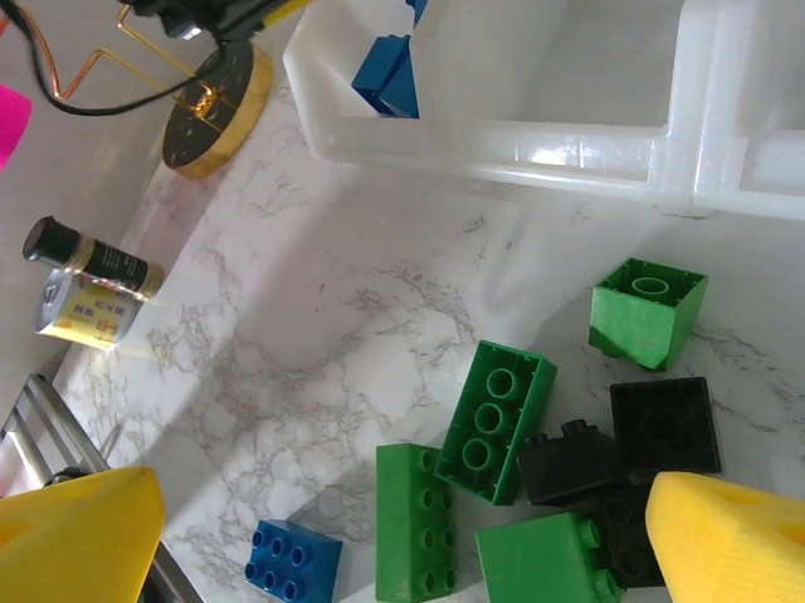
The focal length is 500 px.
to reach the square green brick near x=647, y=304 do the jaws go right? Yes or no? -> Yes.
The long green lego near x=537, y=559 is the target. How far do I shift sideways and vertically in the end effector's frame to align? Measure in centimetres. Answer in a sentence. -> The sideways and vertical offset from the gripper's axis to the long green lego near x=537, y=559 is 4.6 cm to the right and 8.1 cm down.
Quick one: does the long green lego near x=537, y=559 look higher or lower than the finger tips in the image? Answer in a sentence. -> The long green lego near x=537, y=559 is lower in the image.
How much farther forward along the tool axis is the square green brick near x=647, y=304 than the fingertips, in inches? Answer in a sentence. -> Along where the gripper points, the separation between its tips and the square green brick near x=647, y=304 is 3.7 in.
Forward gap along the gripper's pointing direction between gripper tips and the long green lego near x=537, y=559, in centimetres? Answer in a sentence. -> The remaining forward travel before the fingers are even with the long green lego near x=537, y=559 is 5.1 cm.
